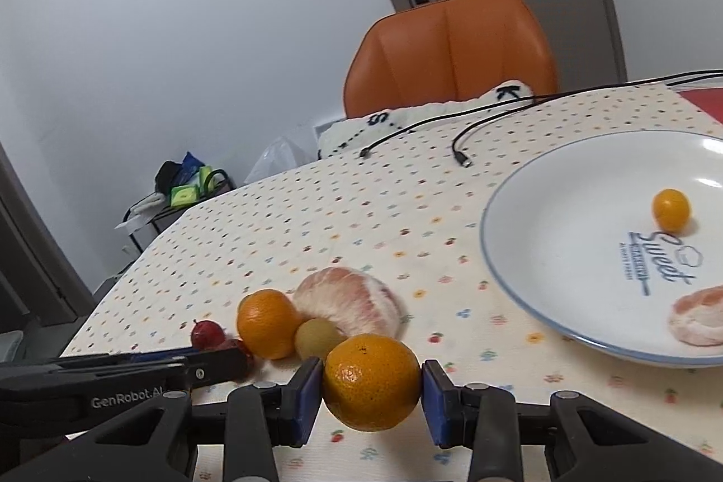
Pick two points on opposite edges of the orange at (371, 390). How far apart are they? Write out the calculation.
Real size ≈ 3.2 cm
Edge pixels: (371, 334), (371, 430)
Size in the image = 430 − 334 = 96 px
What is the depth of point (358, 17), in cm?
146.0
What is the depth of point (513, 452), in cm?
6.8
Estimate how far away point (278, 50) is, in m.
1.571
